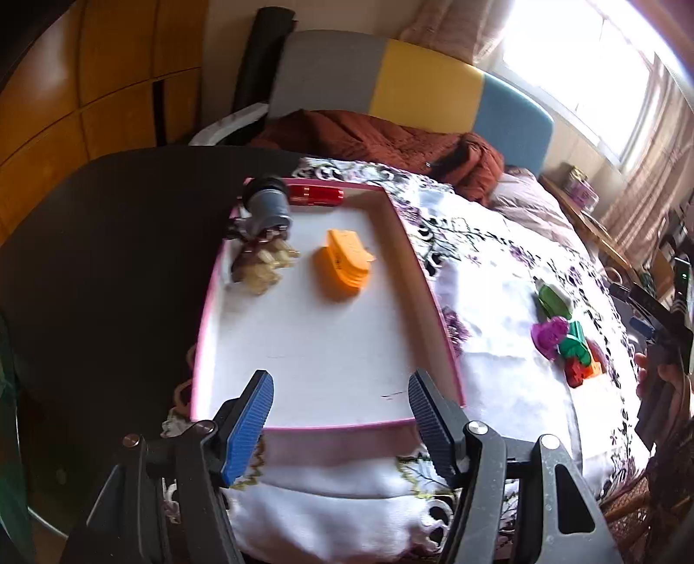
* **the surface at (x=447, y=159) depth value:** 629mm.
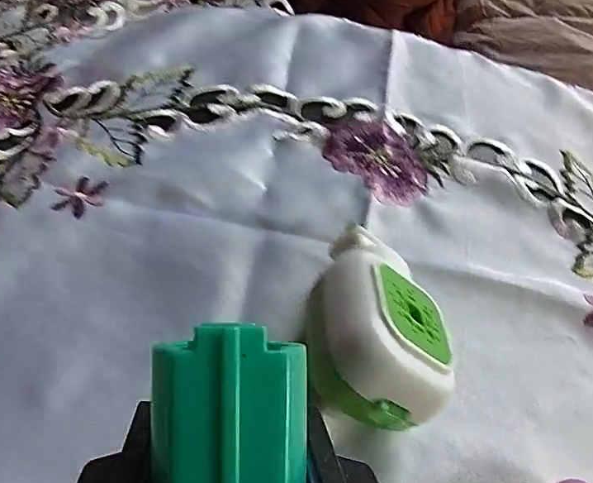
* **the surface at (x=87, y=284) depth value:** 201mm.
